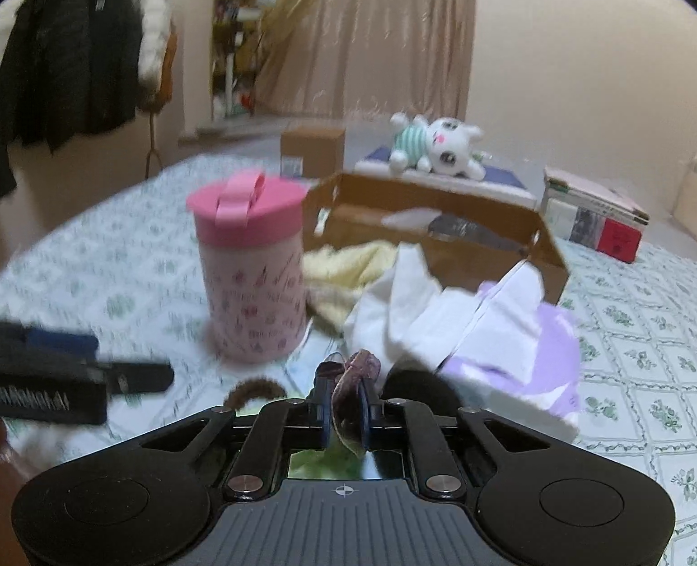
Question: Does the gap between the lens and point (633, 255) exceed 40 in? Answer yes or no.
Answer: no

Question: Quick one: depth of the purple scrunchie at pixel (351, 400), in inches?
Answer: 4.4 in or so.

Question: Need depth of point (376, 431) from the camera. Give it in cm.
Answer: About 8.4 cm.

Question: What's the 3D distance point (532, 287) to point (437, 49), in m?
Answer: Somewhere around 2.044 m.

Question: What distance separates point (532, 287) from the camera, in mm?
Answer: 241 mm or so.

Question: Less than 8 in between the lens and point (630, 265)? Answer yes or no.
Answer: no

